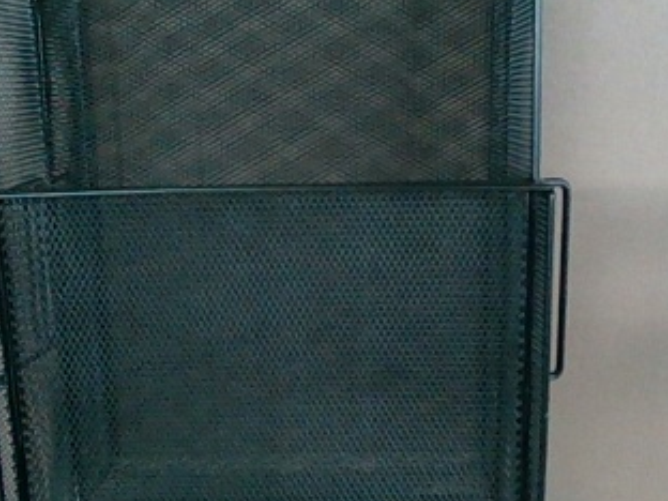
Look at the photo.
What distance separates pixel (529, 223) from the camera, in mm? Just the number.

370

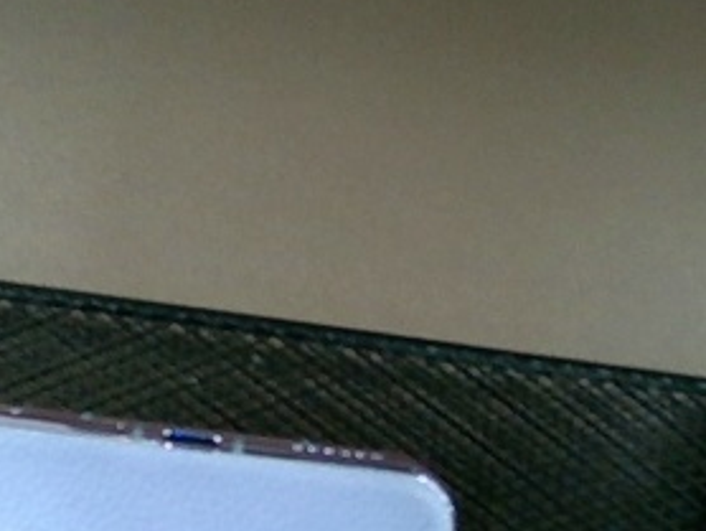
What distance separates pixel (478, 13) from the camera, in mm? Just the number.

251

